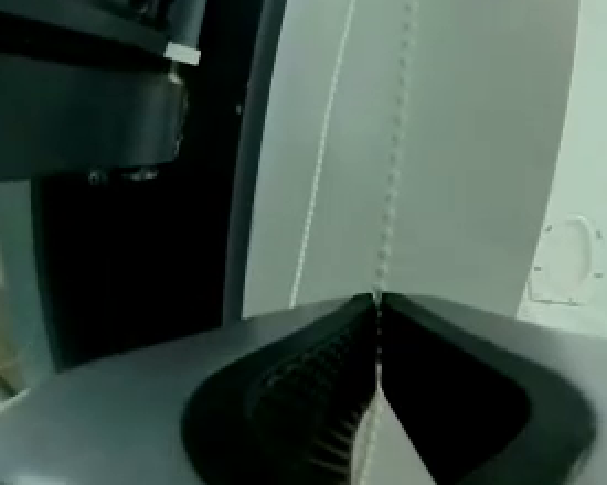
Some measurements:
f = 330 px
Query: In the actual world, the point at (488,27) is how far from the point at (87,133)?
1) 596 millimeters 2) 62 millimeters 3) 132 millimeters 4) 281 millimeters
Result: 4
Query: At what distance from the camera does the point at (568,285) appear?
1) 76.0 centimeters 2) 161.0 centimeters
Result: 2
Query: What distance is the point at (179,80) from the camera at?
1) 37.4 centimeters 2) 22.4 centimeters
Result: 2
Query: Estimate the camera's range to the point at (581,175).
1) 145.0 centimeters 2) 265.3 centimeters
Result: 1
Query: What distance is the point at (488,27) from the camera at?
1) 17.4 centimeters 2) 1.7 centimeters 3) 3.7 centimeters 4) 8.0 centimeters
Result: 1
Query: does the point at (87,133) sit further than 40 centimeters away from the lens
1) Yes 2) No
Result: 2
